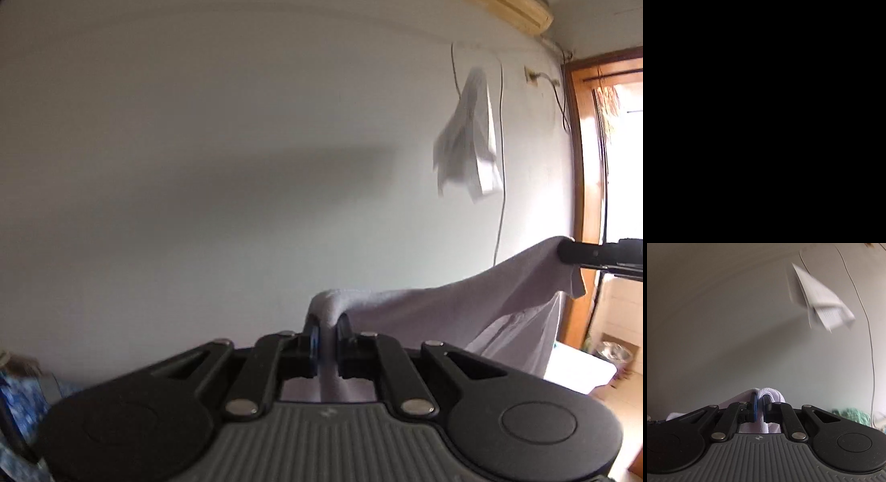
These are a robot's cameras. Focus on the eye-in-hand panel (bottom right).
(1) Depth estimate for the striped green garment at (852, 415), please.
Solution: 58.0 centimetres.
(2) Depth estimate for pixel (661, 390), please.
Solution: 108.9 centimetres.
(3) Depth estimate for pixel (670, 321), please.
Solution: 92.8 centimetres.
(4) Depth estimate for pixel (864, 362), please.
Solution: 68.2 centimetres.
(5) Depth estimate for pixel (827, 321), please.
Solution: 39.7 centimetres.
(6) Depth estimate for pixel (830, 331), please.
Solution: 70.9 centimetres.
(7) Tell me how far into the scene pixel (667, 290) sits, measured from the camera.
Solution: 90.7 centimetres.
